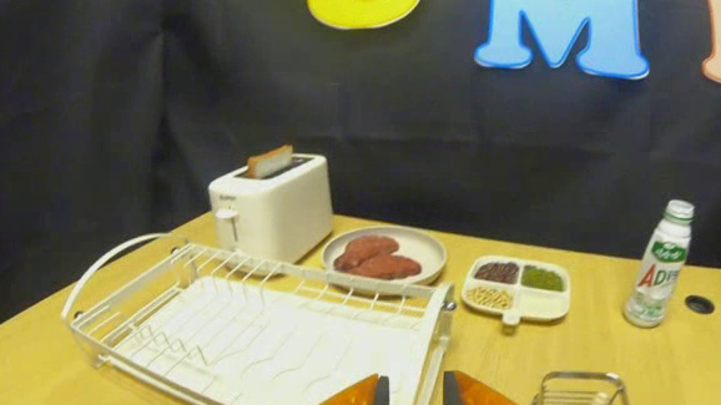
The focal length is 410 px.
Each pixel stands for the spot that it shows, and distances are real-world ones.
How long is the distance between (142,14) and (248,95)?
40.2 cm

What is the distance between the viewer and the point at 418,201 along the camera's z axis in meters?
0.850

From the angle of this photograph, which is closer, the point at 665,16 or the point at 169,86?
the point at 665,16

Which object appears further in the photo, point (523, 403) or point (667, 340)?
point (667, 340)

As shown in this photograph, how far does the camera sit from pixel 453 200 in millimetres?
823

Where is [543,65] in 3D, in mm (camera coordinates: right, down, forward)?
(331, -301, 670)

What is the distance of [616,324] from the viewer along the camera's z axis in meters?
0.452

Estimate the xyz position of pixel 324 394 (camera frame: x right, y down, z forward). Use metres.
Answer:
(-0.043, 0.222, 0.373)

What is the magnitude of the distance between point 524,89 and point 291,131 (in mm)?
507

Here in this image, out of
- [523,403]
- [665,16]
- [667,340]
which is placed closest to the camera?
[523,403]

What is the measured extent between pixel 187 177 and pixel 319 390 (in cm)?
82.4

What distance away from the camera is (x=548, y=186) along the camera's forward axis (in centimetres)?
73.9

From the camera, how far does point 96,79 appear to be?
784 mm

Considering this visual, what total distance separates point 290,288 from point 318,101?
0.478 metres

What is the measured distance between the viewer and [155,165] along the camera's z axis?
1004 mm

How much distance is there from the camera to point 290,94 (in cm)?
87.3

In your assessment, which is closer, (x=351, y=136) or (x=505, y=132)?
(x=505, y=132)

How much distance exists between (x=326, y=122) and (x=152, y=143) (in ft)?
1.621

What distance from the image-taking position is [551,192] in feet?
2.426

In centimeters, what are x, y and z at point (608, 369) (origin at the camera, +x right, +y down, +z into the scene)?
(28.1, 22.4, 37.3)

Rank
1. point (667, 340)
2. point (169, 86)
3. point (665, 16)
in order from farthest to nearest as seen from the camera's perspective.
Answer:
point (169, 86) → point (665, 16) → point (667, 340)

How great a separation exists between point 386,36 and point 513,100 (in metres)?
0.293

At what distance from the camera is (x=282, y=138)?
0.915m
